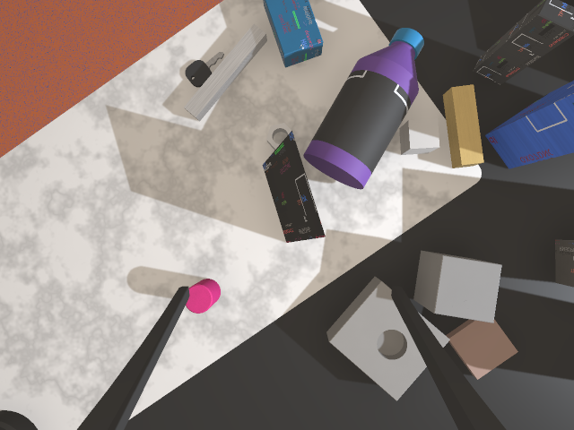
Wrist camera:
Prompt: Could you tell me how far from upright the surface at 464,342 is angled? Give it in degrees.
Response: 90°

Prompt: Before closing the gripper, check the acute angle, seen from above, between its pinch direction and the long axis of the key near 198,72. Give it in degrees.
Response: 39°

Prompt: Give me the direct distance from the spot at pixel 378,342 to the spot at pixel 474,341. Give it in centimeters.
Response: 10 centimetres

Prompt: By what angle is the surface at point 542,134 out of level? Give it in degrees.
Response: 90°

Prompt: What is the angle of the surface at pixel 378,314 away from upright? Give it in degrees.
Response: 90°

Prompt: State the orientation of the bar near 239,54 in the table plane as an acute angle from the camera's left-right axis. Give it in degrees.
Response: 50°

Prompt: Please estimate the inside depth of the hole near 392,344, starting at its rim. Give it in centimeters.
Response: 1 centimetre

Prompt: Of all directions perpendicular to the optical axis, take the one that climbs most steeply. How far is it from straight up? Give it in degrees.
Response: 87°

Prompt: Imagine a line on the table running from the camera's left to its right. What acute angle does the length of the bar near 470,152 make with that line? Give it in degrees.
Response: 83°

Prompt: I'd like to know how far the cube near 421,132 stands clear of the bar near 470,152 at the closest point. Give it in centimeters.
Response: 2 centimetres

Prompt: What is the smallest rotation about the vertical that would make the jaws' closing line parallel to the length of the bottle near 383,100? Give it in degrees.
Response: 60°

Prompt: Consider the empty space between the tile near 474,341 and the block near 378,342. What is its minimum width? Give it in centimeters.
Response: 1 centimetre

